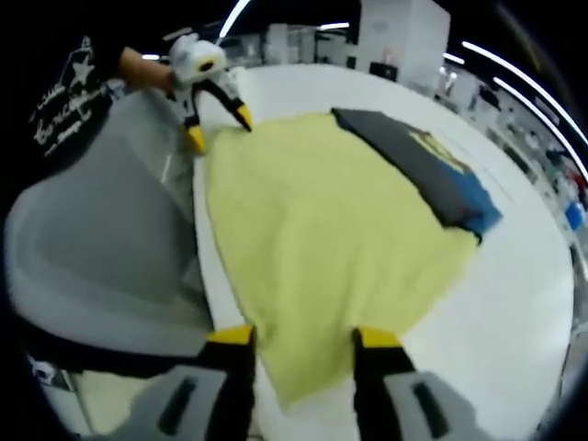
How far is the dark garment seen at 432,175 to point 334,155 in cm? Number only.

14.4

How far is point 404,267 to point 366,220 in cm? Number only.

5.7

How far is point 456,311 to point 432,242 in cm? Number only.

7.2

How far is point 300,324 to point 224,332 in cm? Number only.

5.1

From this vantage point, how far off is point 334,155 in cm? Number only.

23.3

